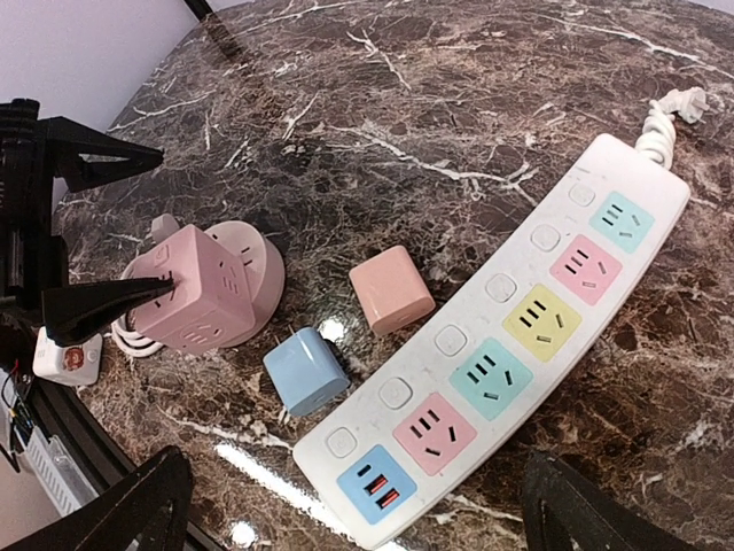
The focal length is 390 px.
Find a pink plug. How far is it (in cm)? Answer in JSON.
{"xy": [391, 289], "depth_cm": 24.1}
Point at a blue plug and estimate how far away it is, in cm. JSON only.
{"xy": [305, 370], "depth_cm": 23.8}
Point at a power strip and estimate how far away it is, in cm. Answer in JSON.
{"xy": [505, 333], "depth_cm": 20.2}
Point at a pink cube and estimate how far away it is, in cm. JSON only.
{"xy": [195, 287], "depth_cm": 21.7}
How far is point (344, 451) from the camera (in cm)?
20.4
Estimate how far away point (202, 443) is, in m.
0.269
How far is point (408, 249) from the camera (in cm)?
27.9
